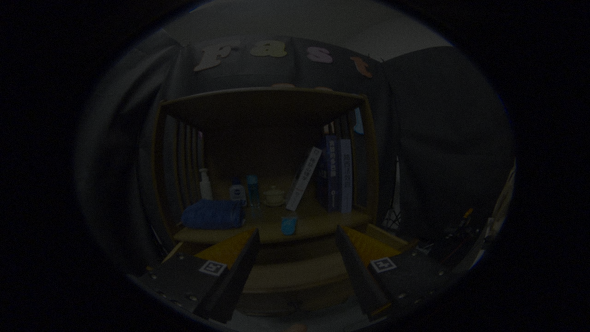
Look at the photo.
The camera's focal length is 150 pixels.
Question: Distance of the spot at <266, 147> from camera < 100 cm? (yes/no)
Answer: Yes

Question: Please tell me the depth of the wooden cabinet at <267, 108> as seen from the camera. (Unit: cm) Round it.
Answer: 43 cm

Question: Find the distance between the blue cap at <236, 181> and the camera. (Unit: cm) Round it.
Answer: 55 cm

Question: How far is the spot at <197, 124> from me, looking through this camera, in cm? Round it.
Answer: 45 cm

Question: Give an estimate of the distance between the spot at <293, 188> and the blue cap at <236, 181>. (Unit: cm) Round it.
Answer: 22 cm

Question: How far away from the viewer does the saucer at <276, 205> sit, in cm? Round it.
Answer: 55 cm

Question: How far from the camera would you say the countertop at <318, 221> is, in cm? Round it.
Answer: 40 cm

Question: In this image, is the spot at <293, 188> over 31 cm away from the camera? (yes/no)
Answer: Yes

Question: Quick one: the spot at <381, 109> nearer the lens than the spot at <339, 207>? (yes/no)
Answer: No

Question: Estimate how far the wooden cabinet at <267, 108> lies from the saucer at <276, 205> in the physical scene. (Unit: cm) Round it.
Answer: 39 cm

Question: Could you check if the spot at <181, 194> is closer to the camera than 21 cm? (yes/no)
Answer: No

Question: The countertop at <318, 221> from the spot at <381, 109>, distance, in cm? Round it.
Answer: 105 cm

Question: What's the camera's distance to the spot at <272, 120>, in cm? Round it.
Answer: 56 cm

